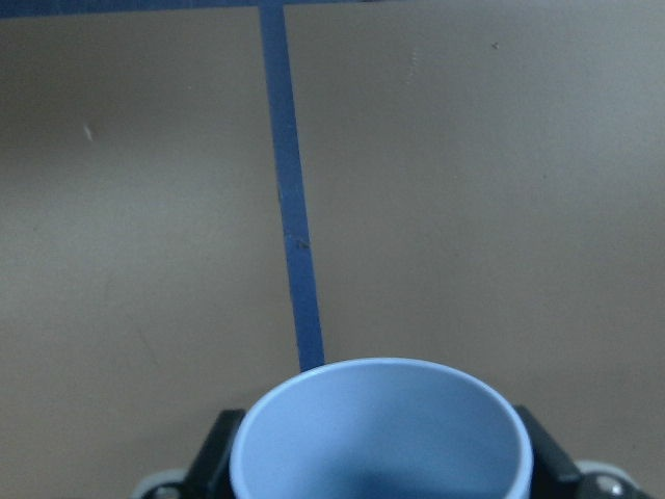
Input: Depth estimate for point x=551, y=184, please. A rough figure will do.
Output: Roughly 0.21 metres from the viewpoint.
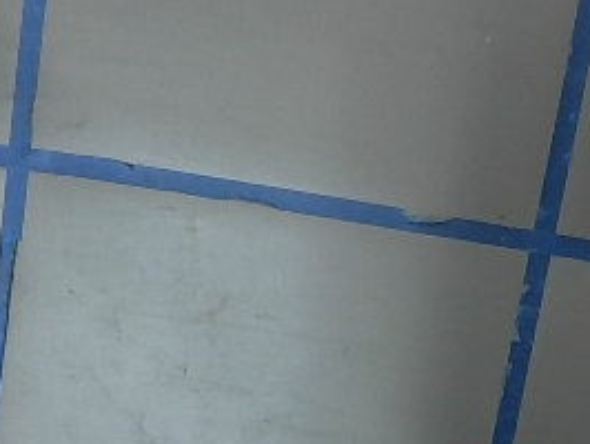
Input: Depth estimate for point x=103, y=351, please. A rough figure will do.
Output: Roughly 0.48 metres from the viewpoint.
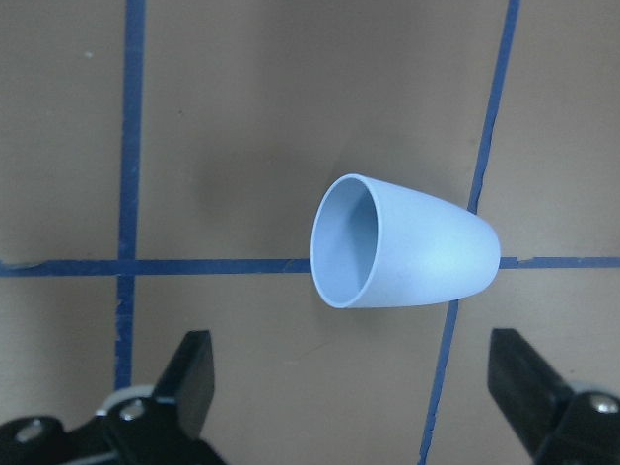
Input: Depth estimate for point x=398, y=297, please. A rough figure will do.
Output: Roughly 0.26 metres from the viewpoint.
